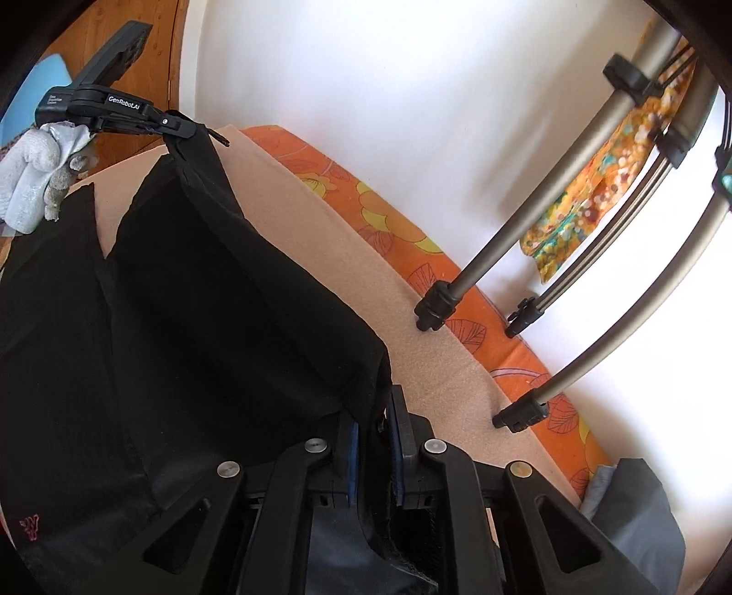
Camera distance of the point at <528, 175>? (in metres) 0.203 metres
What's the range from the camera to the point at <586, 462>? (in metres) 0.205 metres
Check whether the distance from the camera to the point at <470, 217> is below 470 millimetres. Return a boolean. true
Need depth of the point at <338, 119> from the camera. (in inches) 13.5 inches
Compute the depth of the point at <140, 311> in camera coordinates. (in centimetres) 17.1 centimetres
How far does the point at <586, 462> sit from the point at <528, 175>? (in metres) 0.301 metres
